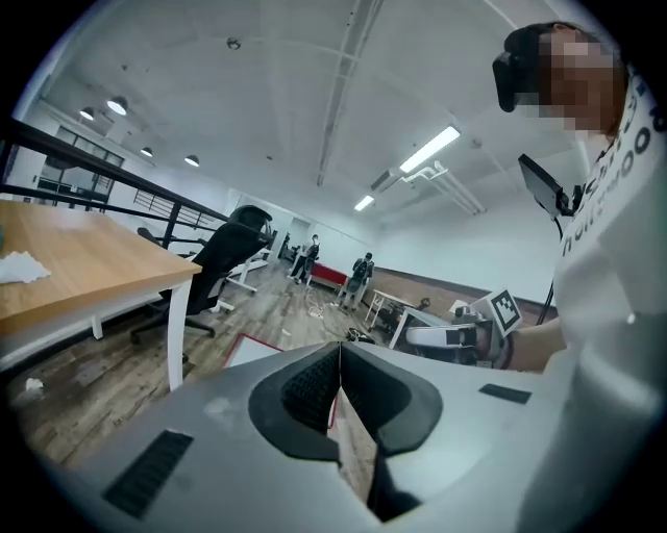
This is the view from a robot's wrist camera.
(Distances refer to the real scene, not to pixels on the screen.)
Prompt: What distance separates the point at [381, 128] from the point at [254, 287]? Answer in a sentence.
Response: As the crow flies, the point at [381, 128] to the point at [254, 287] is 3.69 meters.

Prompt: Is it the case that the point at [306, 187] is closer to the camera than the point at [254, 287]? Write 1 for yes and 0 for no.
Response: 0

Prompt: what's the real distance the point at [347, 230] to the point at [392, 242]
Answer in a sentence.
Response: The Euclidean distance from the point at [347, 230] to the point at [392, 242] measures 1.56 meters.

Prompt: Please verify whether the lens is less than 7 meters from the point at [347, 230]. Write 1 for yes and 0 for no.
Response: 1

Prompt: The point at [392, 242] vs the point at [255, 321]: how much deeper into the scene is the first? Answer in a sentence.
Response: The camera's distance to the point at [392, 242] is greater than its distance to the point at [255, 321] by 3.25 meters.

